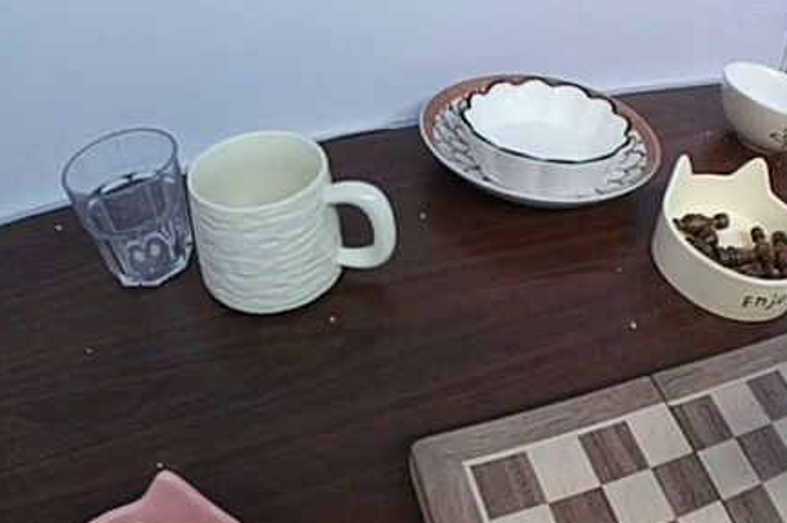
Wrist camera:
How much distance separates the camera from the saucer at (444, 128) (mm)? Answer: 499 mm
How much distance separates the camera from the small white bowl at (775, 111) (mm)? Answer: 469 mm
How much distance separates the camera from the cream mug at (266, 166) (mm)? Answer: 411 mm
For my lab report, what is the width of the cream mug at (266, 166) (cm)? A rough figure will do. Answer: 12 cm
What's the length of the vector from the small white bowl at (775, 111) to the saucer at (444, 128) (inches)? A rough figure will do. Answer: 13 in
